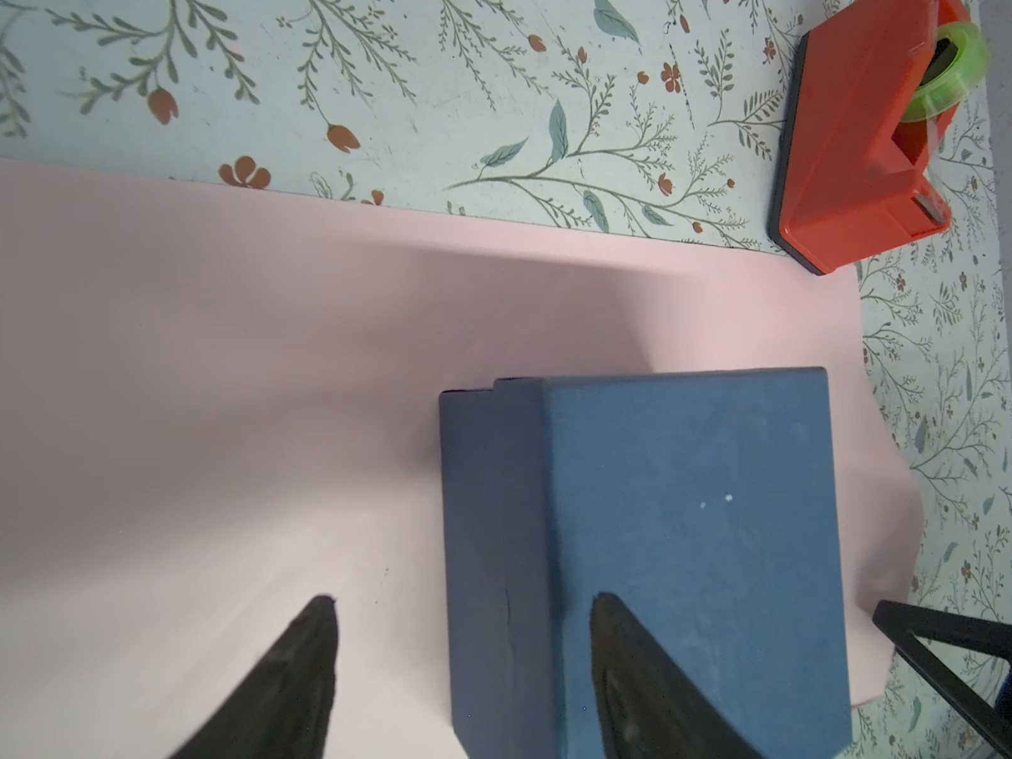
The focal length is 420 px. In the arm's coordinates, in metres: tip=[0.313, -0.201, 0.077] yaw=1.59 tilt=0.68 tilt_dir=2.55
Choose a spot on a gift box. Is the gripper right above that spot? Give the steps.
Gift box: pixel (685, 513)
Where the gripper would land: (399, 535)
Error right in the image ≈ 0.070 m
Error up in the image ≈ 0.014 m
Image right, in the arm's axes = (cos(yaw), sin(yaw)) = (cos(1.59), sin(1.59)) = (-0.019, 1.000)
Image up, in the arm's axes = (-sin(yaw), cos(yaw)) = (-1.000, -0.019)
Move = error right · image right + error up · image up = 0.070 · (-0.019, 1.000) + 0.014 · (-1.000, -0.019) = (-0.015, 0.070) m
Goal = tip + move = (0.313, -0.201) + (-0.015, 0.070) = (0.298, -0.131) m
Distance to move = √((-0.015)² + 0.070²) = 0.072 m
Lined up (within 0.02 m)? 0.072 ≥ 0.02, so no
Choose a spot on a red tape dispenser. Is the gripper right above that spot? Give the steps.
Red tape dispenser: pixel (863, 144)
Where the gripper would land: (399, 535)
Error right in the image ≈ 0.256 m
Error up in the image ≈ 0.181 m
Image right, in the arm's axes = (cos(yaw), sin(yaw)) = (cos(1.59), sin(1.59)) = (-0.019, 1.000)
Image up, in the arm's axes = (-sin(yaw), cos(yaw)) = (-1.000, -0.019)
Move = error right · image right + error up · image up = 0.256 · (-0.019, 1.000) + 0.181 · (-1.000, -0.019) = (-0.186, 0.253) m
Goal = tip + move = (0.313, -0.201) + (-0.186, 0.253) = (0.127, 0.052) m
Distance to move = √((-0.186)² + 0.253²) = 0.314 m
Lined up (within 0.02 m)? 0.314 ≥ 0.02, so no
